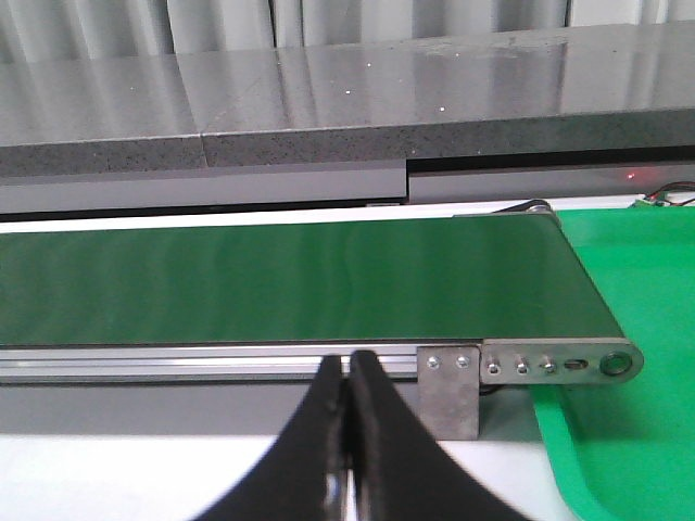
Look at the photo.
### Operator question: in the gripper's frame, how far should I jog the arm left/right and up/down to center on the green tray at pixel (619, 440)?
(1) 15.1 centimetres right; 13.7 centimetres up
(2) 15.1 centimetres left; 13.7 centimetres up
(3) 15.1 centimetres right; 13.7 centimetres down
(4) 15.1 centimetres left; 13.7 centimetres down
(3)

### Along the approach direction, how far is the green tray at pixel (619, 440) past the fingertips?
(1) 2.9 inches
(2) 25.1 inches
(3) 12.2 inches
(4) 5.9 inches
(4)

